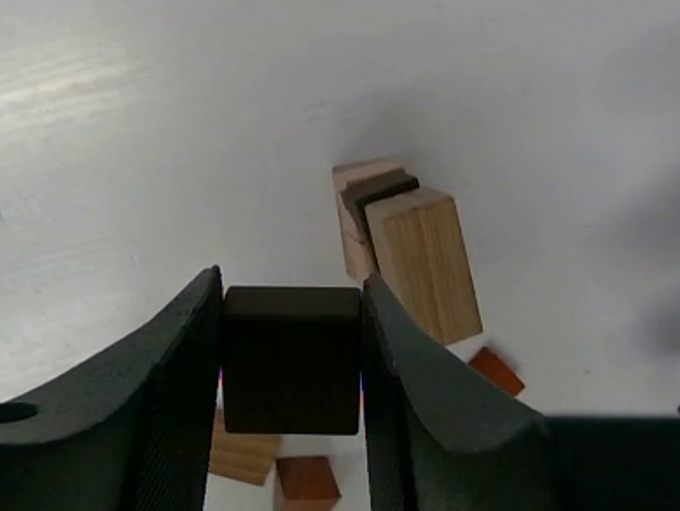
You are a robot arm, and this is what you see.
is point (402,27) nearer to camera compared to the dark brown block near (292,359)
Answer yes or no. no
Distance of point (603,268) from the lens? roughly 41.0 cm
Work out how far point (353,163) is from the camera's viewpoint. roughly 36.1 cm
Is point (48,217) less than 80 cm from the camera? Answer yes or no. yes
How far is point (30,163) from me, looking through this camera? roughly 32.7 cm
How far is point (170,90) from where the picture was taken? roughly 33.3 cm
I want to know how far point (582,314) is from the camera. roughly 41.4 cm
